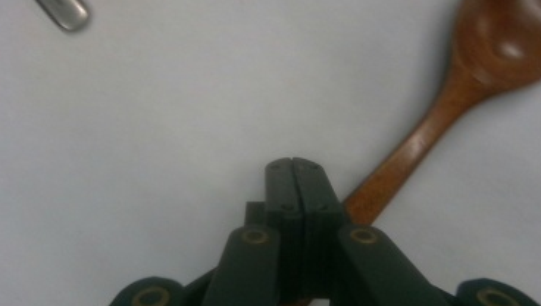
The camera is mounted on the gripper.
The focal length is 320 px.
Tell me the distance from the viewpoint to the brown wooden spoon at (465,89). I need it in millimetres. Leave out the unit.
110

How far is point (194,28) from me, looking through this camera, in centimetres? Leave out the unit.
12.0

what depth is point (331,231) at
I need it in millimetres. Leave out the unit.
74

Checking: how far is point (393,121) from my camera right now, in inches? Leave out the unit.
4.6

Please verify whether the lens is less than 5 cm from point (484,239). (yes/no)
No

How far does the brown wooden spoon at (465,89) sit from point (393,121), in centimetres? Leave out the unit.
2.5

